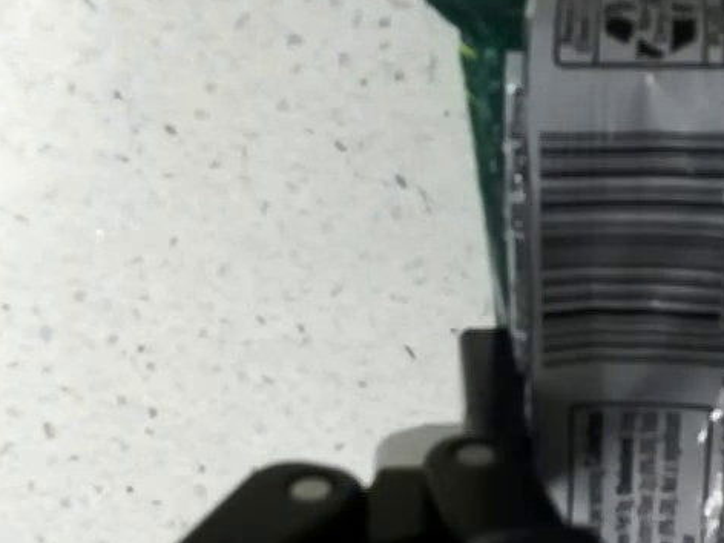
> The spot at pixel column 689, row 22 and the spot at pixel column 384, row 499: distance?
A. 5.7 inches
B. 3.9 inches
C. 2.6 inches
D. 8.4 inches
C
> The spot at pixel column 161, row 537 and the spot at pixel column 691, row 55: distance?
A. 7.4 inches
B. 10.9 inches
A
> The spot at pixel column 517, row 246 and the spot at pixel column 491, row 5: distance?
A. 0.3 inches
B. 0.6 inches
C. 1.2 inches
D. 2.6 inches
C
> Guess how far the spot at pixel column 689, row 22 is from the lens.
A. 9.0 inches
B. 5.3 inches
B
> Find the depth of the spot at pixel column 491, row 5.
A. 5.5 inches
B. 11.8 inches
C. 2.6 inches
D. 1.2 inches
A
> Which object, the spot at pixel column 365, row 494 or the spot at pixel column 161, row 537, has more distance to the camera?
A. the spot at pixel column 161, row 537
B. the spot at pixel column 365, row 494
A
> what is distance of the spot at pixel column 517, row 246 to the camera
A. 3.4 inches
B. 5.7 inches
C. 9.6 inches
B
